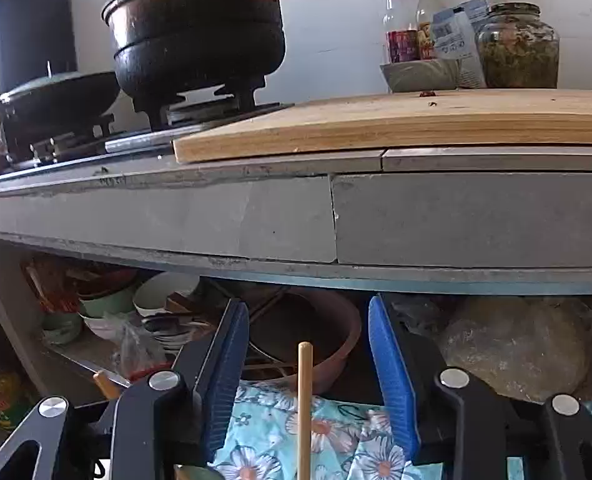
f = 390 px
more distant of the point at (133, 72) / the point at (324, 269) - the point at (133, 72)
which nearer the point at (518, 425) or the point at (503, 14) - the point at (518, 425)
the point at (534, 274) z-depth - 191 mm
the point at (108, 131) minus the point at (382, 136) depth - 623 mm
Euclidean the point at (324, 269)–the point at (534, 274) - 132 mm
3D distance between the point at (108, 131) and the point at (382, 136) - 831 mm
